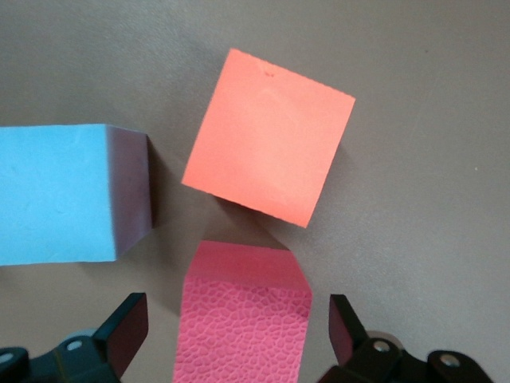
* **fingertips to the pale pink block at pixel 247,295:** 0.029 meters
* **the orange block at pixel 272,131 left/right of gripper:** right
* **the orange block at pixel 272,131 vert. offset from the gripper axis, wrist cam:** up: 0.092 meters
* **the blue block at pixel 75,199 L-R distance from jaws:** left: 0.069 meters
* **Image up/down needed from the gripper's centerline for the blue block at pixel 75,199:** up
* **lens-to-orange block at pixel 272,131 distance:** 0.134 meters
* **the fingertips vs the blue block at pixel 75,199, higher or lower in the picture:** lower
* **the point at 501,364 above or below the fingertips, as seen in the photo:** below
